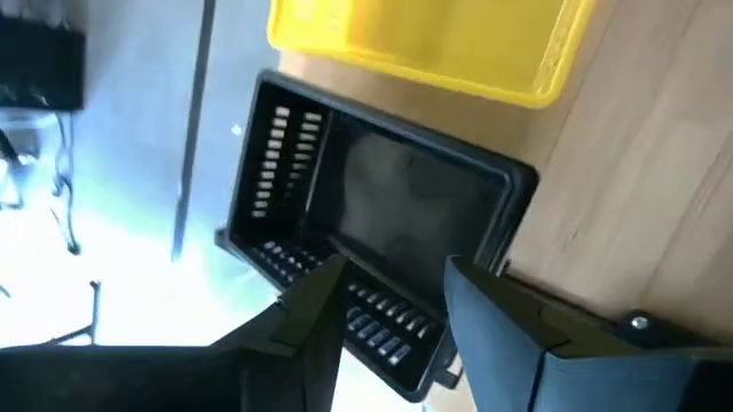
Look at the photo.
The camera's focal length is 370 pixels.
camera range to the yellow basket located at (489, 49) - 20.9 centimeters.
the black basket located at (362, 188) forward offset from the gripper tips along the approach axis - 14.5 centimeters.
EE-frame vertical error the yellow basket located at (489, 49) - 6.9 centimeters up.
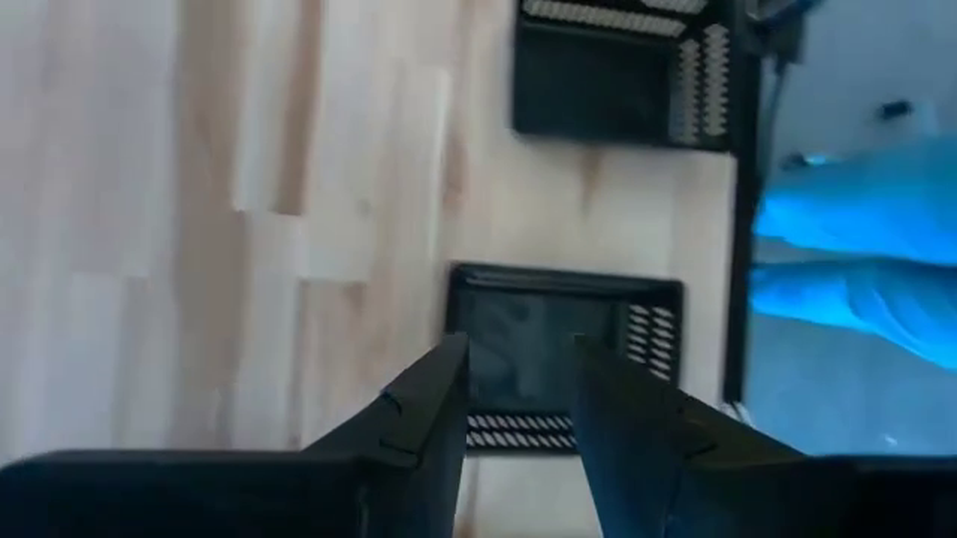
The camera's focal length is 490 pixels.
camera range to the black basket located at (519, 308) - 34.5 centimeters.
